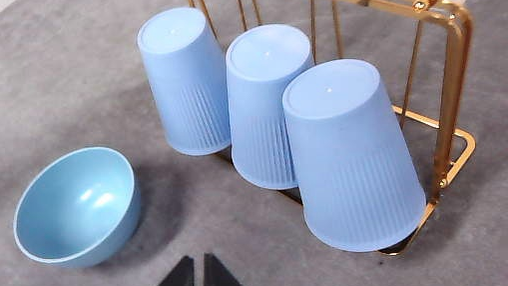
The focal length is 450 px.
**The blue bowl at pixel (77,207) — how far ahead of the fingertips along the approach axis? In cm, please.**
30.1 cm.

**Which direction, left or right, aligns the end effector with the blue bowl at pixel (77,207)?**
Left.

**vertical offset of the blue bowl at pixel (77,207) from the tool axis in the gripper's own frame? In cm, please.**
Down: 13.3 cm.

